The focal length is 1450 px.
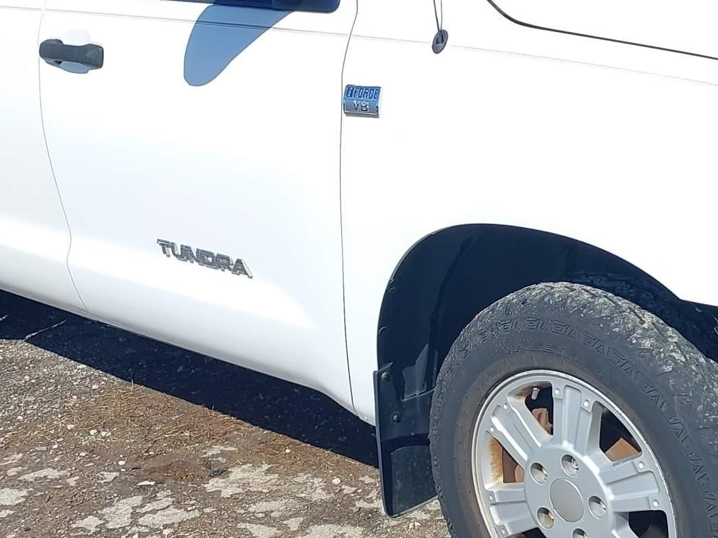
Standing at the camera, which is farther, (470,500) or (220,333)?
(220,333)

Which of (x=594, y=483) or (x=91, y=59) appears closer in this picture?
(x=594, y=483)

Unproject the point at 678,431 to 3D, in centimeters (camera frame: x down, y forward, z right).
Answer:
(31, 272, 60)

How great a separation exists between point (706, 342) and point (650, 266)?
24cm

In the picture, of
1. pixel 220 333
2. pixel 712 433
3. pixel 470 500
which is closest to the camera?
pixel 712 433

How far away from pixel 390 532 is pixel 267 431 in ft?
3.13

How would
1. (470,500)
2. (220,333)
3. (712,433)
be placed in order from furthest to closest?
(220,333) → (470,500) → (712,433)

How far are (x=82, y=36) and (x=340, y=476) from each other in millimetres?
1488

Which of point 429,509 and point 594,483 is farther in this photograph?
point 429,509

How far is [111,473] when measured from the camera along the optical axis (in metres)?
4.67

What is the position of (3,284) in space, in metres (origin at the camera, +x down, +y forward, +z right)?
(0.05, 4.80, -1.13)

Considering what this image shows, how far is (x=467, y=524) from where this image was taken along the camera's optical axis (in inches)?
129

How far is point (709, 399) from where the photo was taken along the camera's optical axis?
2.70 metres

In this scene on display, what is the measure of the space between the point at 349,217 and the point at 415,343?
34 centimetres

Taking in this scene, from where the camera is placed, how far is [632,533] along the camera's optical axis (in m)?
2.97

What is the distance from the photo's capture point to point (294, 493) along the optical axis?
4334 mm

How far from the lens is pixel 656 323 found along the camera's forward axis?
9.13ft

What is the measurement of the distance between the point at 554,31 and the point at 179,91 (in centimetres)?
120

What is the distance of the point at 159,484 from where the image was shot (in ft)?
14.9

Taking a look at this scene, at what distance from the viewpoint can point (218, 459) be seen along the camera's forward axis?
466 cm

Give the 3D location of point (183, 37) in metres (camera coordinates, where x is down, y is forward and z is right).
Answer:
(-0.59, 3.76, -0.44)

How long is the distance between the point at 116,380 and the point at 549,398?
273 centimetres

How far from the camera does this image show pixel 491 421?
317cm
